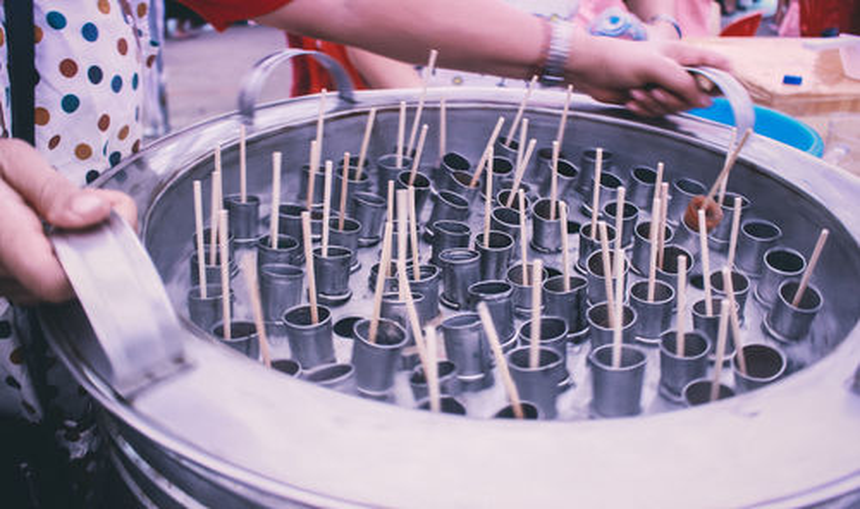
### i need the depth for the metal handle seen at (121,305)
~68.5 cm

